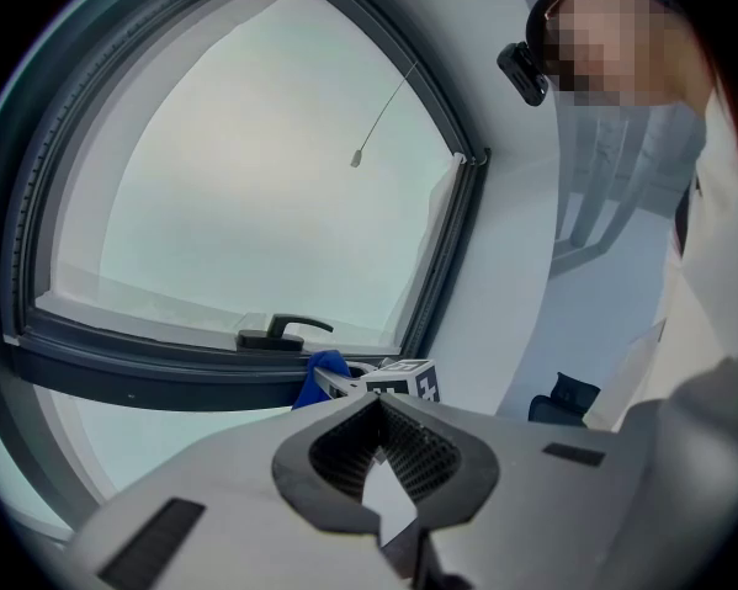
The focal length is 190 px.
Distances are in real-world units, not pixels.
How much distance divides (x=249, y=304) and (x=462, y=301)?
541 mm

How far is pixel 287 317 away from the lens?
306 mm

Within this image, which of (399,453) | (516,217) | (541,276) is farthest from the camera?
(516,217)

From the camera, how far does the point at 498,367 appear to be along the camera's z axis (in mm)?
410

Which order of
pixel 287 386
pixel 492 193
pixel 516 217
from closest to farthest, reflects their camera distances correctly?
pixel 287 386, pixel 516 217, pixel 492 193

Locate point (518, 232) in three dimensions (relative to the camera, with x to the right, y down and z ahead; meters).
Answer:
(0.443, -0.192, 0.449)

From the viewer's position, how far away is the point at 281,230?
0.288 metres

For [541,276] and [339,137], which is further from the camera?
[541,276]

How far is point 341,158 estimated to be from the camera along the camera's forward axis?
12.28 inches

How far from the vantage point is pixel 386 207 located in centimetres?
42.0

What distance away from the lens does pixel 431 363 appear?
0.220 m

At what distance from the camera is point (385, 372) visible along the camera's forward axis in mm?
215

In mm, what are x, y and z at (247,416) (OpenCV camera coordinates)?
(-248, 244, 296)

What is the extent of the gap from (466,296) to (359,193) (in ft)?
1.356

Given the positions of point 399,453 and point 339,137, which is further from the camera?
point 339,137

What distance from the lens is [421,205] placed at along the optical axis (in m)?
0.502

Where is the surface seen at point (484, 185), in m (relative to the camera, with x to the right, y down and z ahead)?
(0.413, -0.400, 0.548)

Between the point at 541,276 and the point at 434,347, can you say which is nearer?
the point at 541,276

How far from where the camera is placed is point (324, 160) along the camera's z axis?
0.293 m

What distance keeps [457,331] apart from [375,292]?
0.909ft

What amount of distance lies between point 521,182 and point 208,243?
0.832 meters

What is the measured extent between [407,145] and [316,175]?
0.922 ft

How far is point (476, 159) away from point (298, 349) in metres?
0.798
